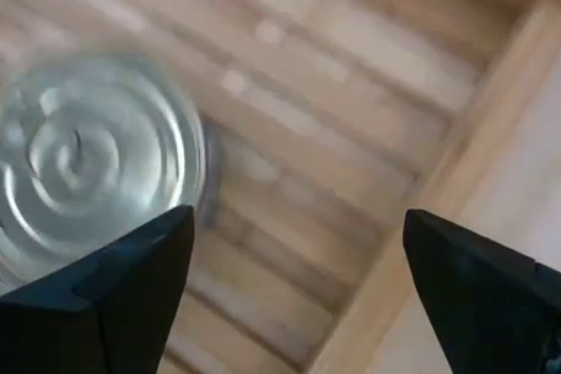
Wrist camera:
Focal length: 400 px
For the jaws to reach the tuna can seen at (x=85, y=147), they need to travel 7.3 cm left, 0.9 cm up and 4.0 cm forward.
